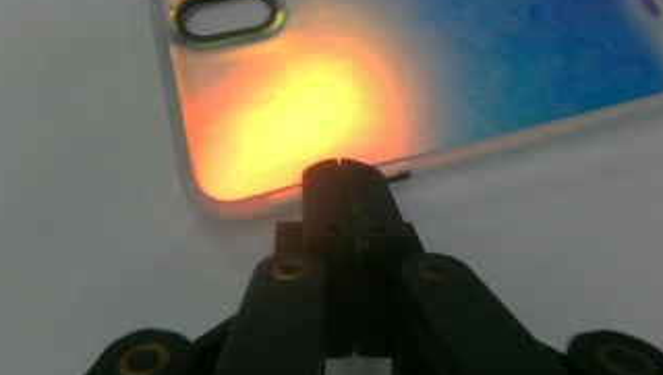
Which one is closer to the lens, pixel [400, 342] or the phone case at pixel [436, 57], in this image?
pixel [400, 342]

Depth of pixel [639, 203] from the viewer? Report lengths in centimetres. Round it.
approx. 12 centimetres

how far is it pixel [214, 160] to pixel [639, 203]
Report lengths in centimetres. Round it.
approx. 11 centimetres

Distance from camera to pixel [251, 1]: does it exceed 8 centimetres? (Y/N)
Y

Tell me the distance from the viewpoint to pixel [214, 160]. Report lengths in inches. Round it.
approx. 4 inches

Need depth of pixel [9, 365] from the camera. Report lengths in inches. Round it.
approx. 4 inches

